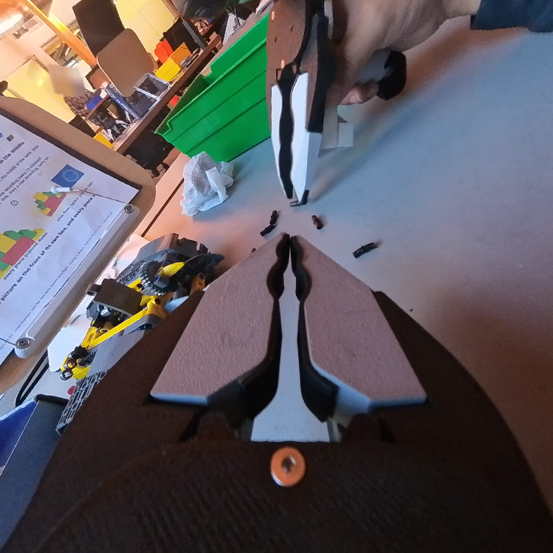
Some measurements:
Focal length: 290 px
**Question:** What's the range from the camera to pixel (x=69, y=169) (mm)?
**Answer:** 398 mm.

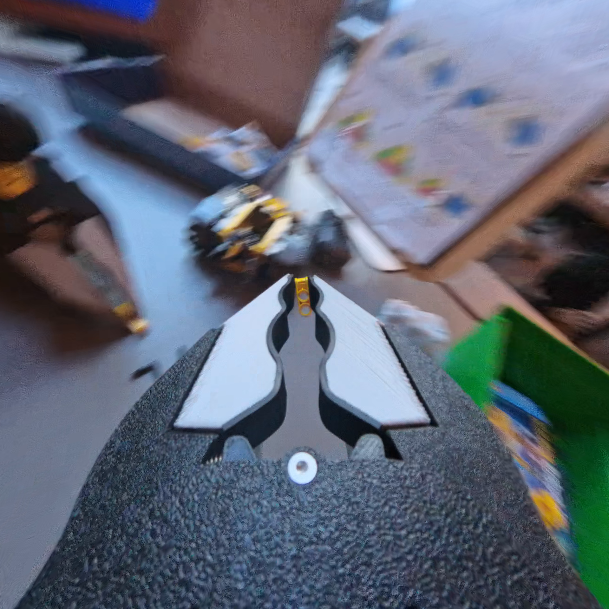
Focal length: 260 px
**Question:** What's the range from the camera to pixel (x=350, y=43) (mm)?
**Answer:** 1068 mm.

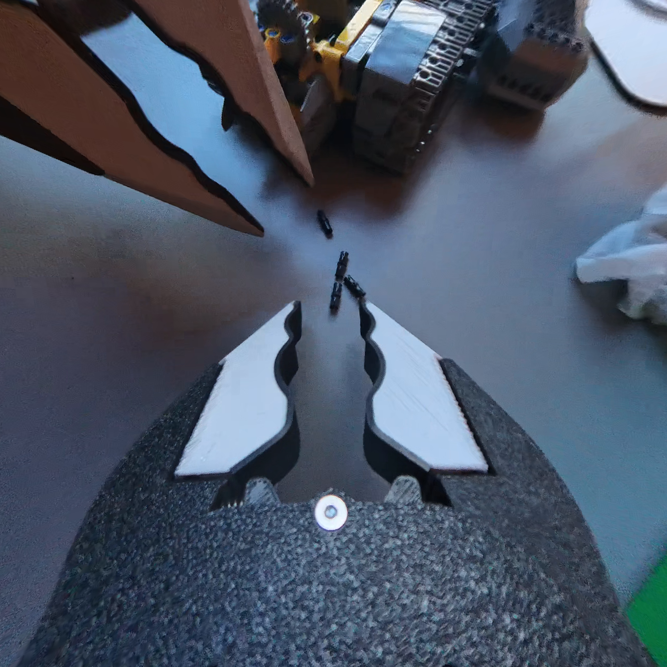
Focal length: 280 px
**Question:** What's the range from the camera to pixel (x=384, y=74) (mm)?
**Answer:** 134 mm.

